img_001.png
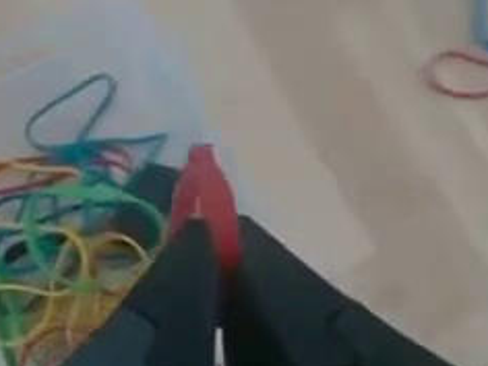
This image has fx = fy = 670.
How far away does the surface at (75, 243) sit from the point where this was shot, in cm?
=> 31.9
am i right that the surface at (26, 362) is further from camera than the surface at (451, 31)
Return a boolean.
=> False
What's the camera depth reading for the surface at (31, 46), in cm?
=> 37.7
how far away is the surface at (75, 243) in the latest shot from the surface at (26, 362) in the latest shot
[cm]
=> 6.1
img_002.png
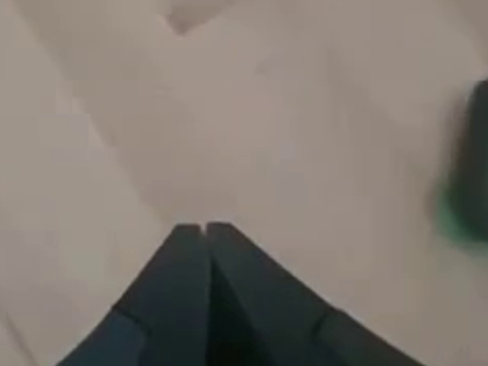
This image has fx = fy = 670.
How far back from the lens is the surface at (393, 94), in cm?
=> 27.1
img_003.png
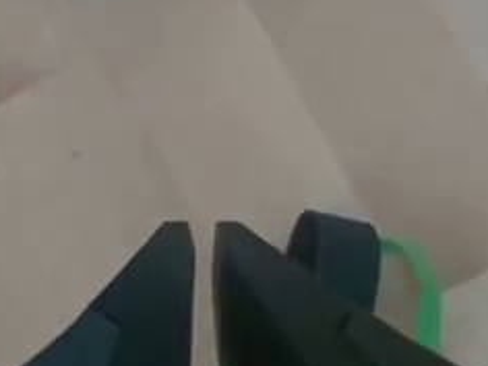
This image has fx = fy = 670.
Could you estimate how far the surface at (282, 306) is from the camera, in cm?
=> 8.0
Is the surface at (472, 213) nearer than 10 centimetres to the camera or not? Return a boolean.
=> False
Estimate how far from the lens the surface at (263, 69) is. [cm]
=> 21.1
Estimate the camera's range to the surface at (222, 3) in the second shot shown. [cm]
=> 26.6
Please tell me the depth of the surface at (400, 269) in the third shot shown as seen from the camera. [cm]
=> 20.1
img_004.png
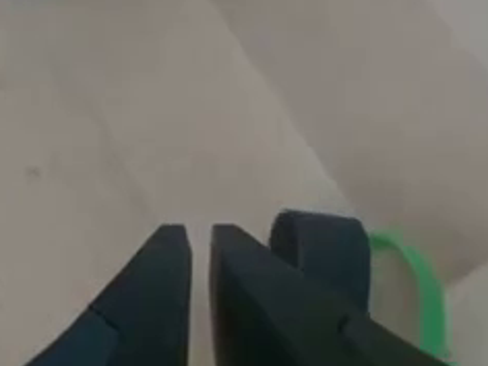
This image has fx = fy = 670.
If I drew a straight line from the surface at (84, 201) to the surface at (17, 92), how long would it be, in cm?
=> 4.1
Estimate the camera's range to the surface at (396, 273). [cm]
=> 18.0
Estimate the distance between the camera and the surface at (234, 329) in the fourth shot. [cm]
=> 9.5
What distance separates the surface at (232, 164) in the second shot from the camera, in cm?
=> 25.9
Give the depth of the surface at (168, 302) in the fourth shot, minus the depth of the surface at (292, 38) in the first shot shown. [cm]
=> -32.5
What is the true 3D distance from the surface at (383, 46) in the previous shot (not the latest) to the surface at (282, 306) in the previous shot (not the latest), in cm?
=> 14.6
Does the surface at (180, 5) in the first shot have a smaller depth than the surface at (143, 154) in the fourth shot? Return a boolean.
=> False
